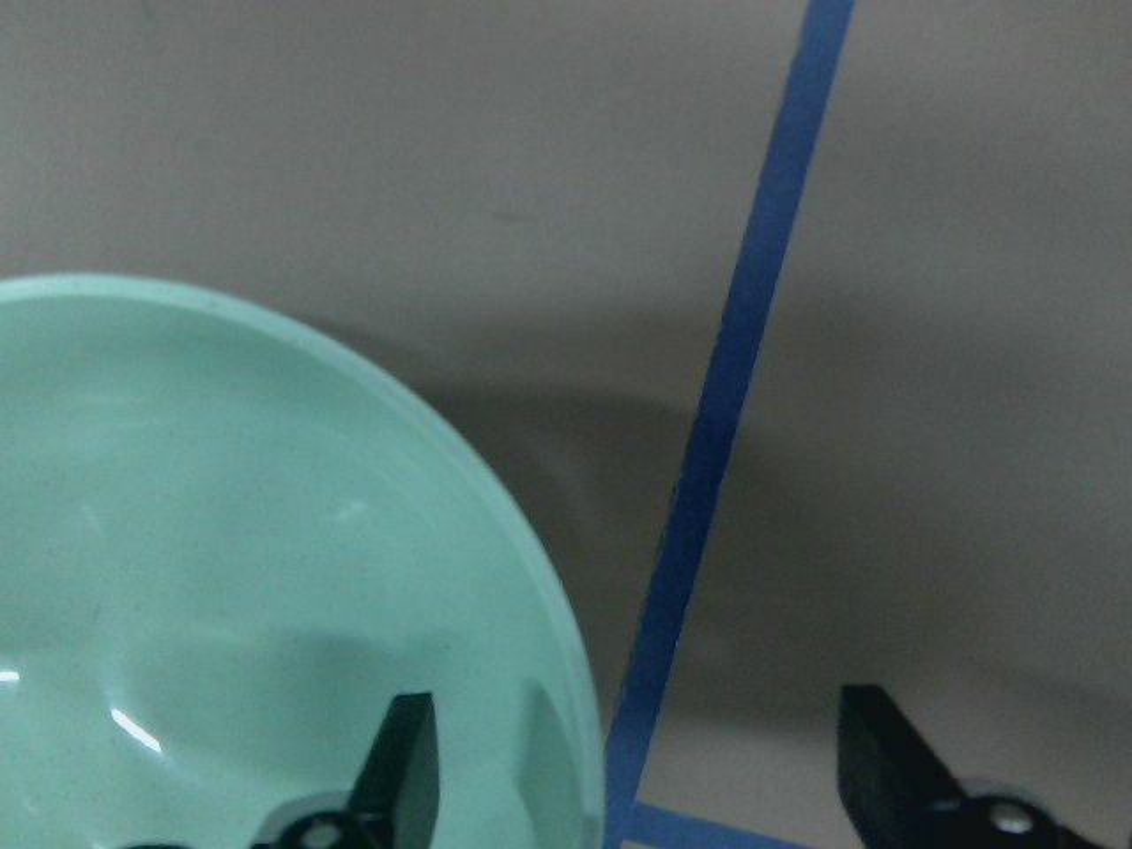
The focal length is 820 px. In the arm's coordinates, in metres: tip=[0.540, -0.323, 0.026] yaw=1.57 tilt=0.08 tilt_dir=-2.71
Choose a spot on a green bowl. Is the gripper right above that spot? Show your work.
Green bowl: at (257, 547)
Where the gripper would land: (630, 675)
Offset right in the image ~ -0.080 m
Offset up in the image ~ 0.033 m
Image right, in the arm's axes = (cos(yaw), sin(yaw)) = (cos(1.57), sin(1.57)) = (0.001, 1.000)
Image up, in the arm's axes = (-sin(yaw), cos(yaw)) = (-1.000, 0.001)
Move = offset right * image right + offset up * image up = -0.080 * (0.001, 1.000) + 0.033 * (-1.000, 0.001) = (-0.033, -0.080) m
Target = tip + move = (0.540, -0.323) + (-0.033, -0.080) = (0.507, -0.403) m
Distance to move = sqrt((-0.033)**2 + (-0.080)**2) = 0.087 m
Lined up (within 0.02 m)? 0.087 >= 0.02, so no
